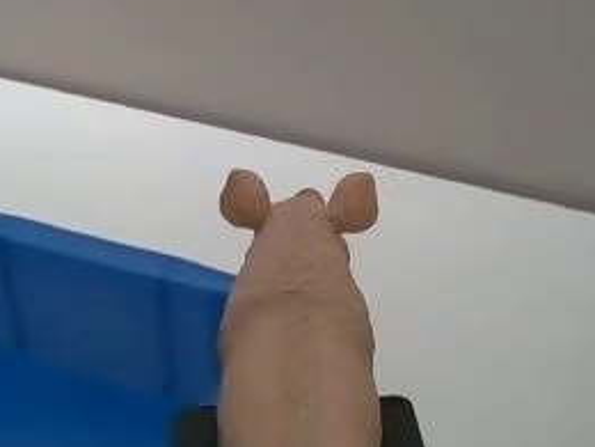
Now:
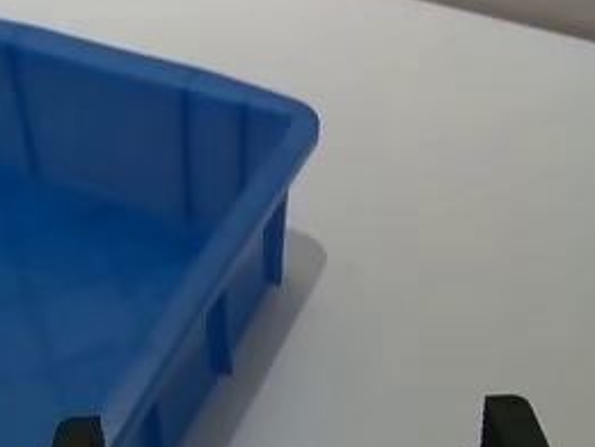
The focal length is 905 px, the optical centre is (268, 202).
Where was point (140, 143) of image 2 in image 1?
[123, 327]
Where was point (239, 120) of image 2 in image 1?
[216, 306]
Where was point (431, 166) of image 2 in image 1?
[401, 334]
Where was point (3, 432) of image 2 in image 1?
out of view
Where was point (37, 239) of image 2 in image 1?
[24, 422]
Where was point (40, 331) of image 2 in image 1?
out of view
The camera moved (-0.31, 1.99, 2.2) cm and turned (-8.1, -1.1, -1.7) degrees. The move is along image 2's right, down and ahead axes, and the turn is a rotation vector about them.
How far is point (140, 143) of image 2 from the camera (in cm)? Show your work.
Same point in image 1: (123, 327)
Lens distortion: small
With the camera's turn undone = (123, 327) rotated by (8.1, 1.1, 1.7) degrees = (140, 194)
Parallax in y = 194 - 143 = 51 px
Pixels from centre = 194 - 202 = -8 px
Depth = (focal length · move down - pixels from centre · move ahead) / parallax = (905 · 1.99 - (-8) · 2.2) / 51 = (1800.95 - (-17.6)) / 51 = 1818.55 / 51 = 35.7 cm
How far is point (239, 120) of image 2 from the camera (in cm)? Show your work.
Same point in image 1: (216, 306)
Lens distortion: small
With the camera's turn undone = (216, 306) rotated by (8.1, 1.1, 1.7) degrees = (233, 176)
Parallax in y = 176 - 120 = 56 px
Pixels from centre = 176 - 202 = -26 px
Depth = (focal length · move down - pixels from centre · move ahead) / parallax = (905 · 1.99 - (-26) · 2.2) / 56 = (1800.95 - (-57.2)) / 56 = 1858.15 / 56 = 33.2 cm
